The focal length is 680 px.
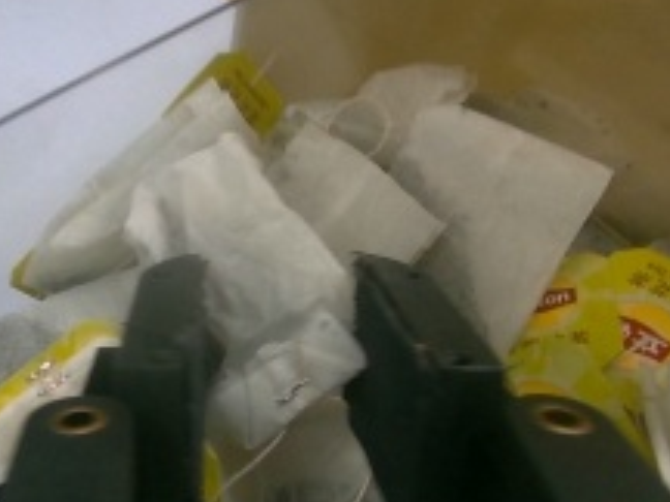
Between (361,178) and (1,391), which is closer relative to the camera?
(1,391)

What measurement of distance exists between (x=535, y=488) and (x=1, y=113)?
1.099 ft

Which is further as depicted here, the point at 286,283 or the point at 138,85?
the point at 138,85

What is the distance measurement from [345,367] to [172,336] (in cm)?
2.5

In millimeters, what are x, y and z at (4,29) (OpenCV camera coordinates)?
(-193, -131, 370)

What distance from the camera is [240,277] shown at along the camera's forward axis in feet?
0.307

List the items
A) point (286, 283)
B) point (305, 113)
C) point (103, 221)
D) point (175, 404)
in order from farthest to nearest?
point (305, 113) > point (103, 221) > point (286, 283) > point (175, 404)

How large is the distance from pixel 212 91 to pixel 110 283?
0.042m

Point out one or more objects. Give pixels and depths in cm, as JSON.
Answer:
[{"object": "crumpled white tea bag", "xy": [243, 264], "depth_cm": 9.4}]

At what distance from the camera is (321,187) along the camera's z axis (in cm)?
13.4

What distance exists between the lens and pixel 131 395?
0.070 m

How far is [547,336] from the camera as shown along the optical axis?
13.7 cm

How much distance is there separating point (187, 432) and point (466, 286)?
0.080 meters

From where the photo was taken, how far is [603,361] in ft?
0.433

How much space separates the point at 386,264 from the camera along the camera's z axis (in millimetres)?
99

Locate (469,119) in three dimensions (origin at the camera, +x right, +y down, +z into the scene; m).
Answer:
(0.027, -0.027, 0.145)

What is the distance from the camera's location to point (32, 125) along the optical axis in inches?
12.81

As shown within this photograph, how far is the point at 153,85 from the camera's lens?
0.374 meters
